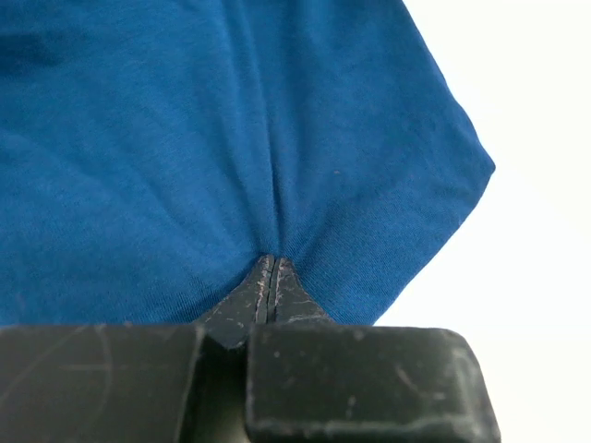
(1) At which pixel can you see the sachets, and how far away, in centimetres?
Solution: can't see any sachets
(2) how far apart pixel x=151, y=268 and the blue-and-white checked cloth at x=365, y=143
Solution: no blue-and-white checked cloth visible
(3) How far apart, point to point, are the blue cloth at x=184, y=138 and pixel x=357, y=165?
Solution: 7.4 cm
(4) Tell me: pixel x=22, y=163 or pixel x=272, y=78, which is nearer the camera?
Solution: pixel x=22, y=163
